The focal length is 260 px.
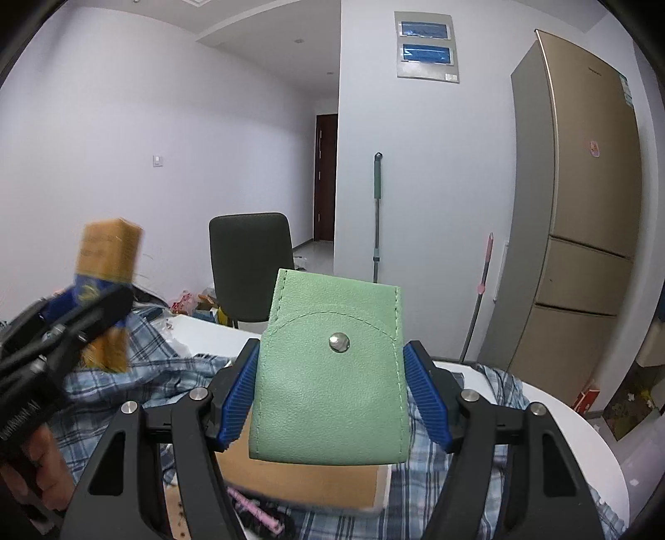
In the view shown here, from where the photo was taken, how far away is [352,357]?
0.366 feet

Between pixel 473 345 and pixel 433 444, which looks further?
pixel 473 345

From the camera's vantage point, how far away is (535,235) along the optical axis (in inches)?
29.70

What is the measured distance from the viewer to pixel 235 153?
2.173 metres

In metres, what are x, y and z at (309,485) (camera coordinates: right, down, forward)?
(-0.024, 0.234, 0.216)

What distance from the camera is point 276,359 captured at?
10.6 cm

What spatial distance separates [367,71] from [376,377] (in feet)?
4.863

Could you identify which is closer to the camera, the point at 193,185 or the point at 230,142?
the point at 193,185

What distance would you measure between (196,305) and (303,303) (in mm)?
1952

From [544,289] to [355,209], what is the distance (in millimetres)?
988

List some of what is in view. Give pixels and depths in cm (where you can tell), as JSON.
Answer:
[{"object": "pale green leather pouch", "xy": [332, 374], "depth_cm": 10.6}, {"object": "gold fridge", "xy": [582, 207]}, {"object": "white round table", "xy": [582, 435]}, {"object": "blue plaid cloth", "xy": [166, 366], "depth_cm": 30.9}, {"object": "dark chair", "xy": [249, 266], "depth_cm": 107.5}, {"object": "mop", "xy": [376, 217], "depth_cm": 128.0}]

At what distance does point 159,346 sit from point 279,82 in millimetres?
3352

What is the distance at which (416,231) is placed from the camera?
4.113ft

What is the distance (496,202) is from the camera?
1051mm

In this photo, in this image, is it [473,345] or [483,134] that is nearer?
[483,134]

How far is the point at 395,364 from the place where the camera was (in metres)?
0.113

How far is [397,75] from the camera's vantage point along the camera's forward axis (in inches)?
38.96

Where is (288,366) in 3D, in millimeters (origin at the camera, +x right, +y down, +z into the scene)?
(-18, 38, 105)
